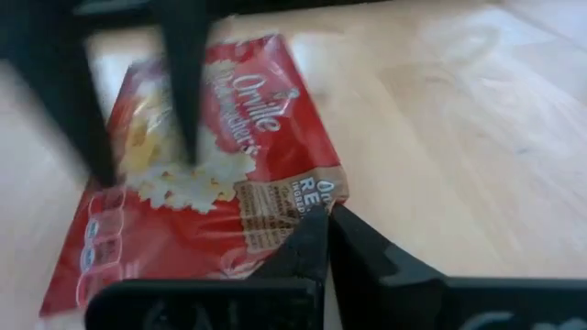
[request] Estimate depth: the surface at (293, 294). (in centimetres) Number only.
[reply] 3.5
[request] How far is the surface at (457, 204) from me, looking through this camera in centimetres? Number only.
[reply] 9.4
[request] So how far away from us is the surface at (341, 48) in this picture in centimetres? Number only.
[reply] 16.8
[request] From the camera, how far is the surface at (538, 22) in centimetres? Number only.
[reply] 17.3
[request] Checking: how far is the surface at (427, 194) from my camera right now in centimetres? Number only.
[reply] 9.7
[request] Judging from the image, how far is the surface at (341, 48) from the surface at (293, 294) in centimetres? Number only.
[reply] 15.9
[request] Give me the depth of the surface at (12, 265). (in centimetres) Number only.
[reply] 9.1
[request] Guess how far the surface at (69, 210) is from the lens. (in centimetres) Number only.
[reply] 10.4
